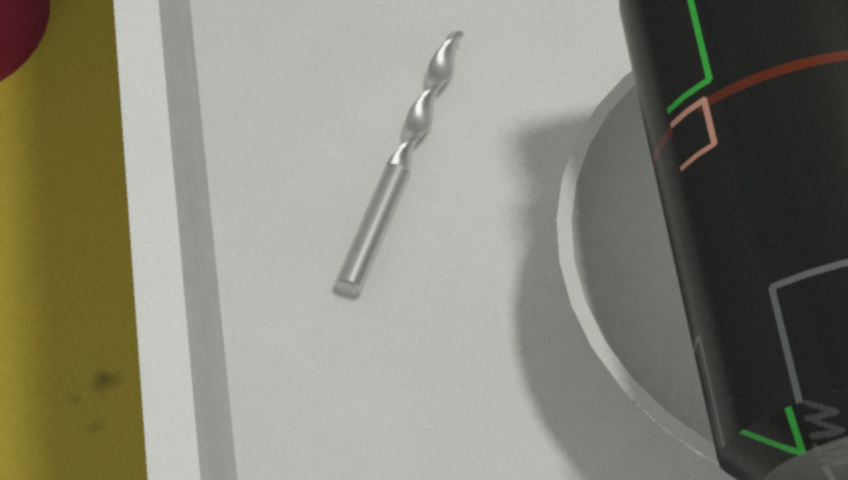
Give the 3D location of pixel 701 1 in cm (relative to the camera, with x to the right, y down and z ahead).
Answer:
(4.9, -4.2, 31.5)

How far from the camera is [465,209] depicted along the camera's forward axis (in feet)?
1.311

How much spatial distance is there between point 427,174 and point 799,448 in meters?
0.139

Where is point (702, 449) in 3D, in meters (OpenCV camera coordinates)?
(0.053, 0.040, 0.335)

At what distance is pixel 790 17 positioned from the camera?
306 millimetres

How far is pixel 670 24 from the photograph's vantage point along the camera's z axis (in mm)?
320

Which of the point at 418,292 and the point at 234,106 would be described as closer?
the point at 418,292

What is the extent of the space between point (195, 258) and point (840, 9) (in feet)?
0.389

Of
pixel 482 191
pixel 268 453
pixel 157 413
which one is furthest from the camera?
pixel 482 191

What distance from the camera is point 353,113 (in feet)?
1.354

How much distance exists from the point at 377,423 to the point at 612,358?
56 mm

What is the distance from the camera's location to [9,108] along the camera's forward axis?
0.416 meters

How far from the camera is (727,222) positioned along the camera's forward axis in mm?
302

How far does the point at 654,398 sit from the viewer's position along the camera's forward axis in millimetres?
351

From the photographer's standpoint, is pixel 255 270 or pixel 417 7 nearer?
pixel 255 270

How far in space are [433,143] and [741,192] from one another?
121mm

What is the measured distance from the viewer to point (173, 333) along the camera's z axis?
251mm

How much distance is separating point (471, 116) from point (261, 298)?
0.067 metres

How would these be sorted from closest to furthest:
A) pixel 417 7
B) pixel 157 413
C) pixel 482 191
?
1. pixel 157 413
2. pixel 482 191
3. pixel 417 7

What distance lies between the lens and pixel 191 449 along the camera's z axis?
0.242 m

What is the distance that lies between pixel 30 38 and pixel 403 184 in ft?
0.321

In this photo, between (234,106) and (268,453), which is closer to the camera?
(268,453)

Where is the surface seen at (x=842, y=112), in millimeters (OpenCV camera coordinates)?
(70, -21, 297)
